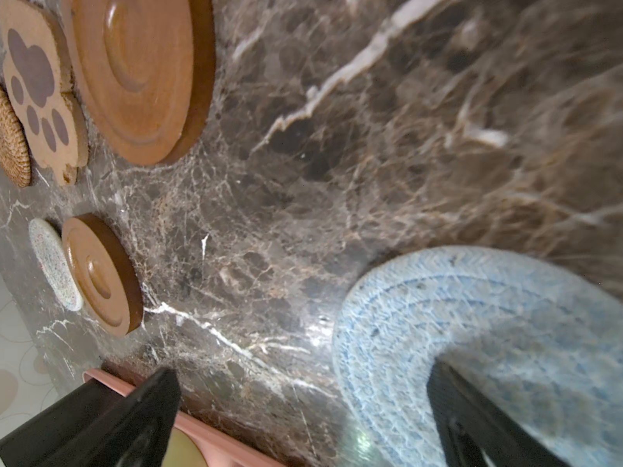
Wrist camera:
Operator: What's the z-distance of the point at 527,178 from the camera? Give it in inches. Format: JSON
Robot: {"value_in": 2.9}
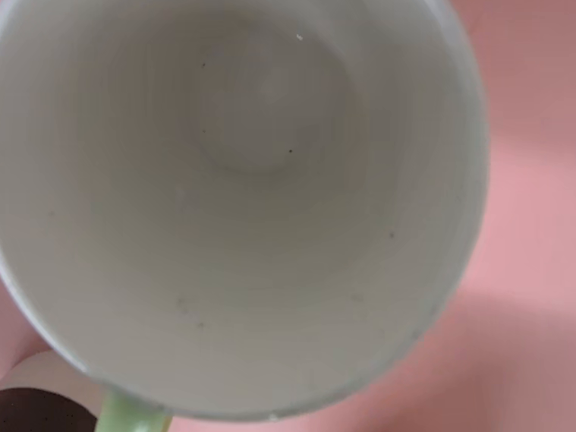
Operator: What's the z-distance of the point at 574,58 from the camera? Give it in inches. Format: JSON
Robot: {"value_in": 6.8}
